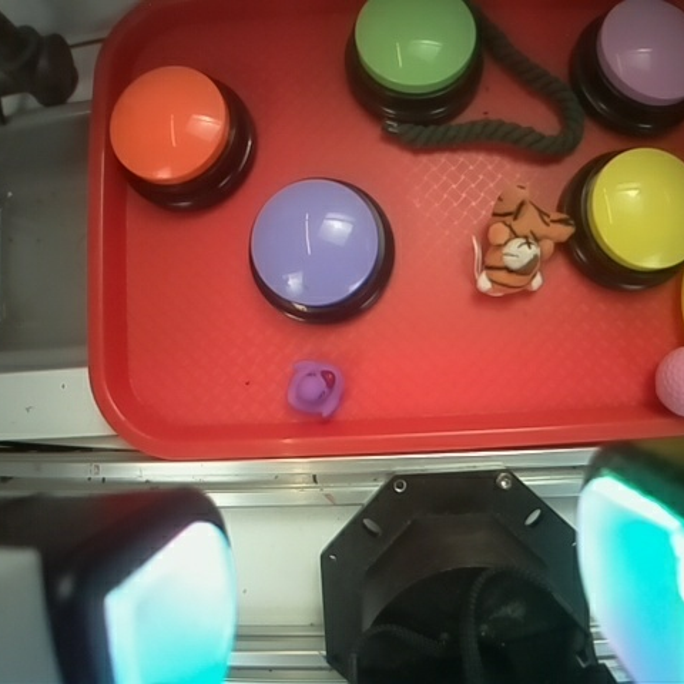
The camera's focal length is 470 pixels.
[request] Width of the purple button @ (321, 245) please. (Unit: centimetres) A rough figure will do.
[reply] approx. 8 centimetres
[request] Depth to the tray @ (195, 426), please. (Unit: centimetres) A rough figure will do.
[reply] approx. 28 centimetres
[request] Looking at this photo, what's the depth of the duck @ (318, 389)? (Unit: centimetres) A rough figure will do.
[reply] approx. 26 centimetres
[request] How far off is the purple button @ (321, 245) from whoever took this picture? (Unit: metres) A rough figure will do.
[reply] approx. 0.25 metres
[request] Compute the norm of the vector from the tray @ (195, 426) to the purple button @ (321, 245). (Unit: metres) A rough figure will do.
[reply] approx. 0.13 metres
